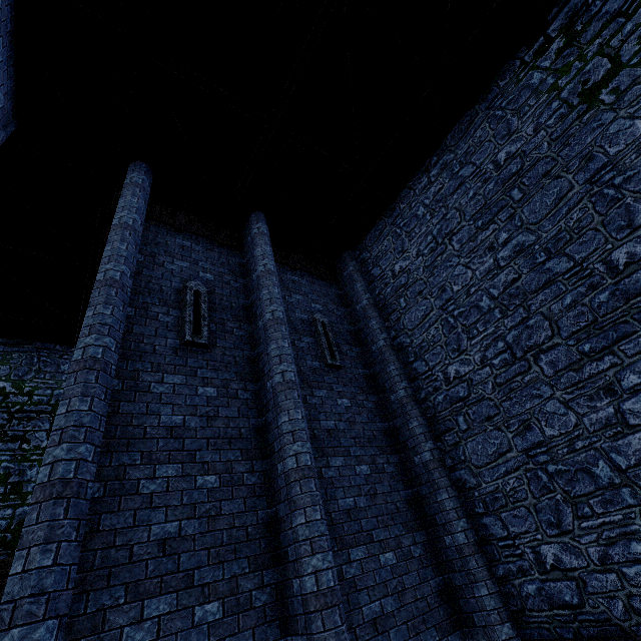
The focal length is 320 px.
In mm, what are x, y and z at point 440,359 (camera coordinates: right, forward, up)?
(2798, 7492, -901)

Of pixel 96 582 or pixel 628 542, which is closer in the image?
pixel 96 582

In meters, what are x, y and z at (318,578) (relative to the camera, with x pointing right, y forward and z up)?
(-0.02, 4.13, -3.32)

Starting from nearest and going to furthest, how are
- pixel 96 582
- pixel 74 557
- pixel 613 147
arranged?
pixel 74 557
pixel 96 582
pixel 613 147

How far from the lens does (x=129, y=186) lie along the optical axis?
6.77 metres

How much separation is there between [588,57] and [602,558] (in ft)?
28.7

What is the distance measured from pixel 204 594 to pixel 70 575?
1.69 meters

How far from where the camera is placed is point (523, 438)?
5.78m

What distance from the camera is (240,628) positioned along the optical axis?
401 cm

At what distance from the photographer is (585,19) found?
638 centimetres

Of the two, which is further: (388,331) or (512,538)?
(388,331)

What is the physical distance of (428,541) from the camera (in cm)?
639

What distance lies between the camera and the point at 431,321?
791 cm

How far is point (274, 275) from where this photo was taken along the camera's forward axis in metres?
7.61

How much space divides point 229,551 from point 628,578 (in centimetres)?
551

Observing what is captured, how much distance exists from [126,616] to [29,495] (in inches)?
318

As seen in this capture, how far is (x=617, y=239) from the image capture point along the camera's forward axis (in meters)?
5.26

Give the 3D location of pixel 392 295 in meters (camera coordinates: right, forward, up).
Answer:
(2.05, 9.17, 0.70)

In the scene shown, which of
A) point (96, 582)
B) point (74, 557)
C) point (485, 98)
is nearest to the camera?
point (74, 557)

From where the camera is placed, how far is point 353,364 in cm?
856

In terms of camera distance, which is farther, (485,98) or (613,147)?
(485,98)

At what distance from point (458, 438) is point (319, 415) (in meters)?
2.95

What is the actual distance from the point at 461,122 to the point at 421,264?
3.85 metres
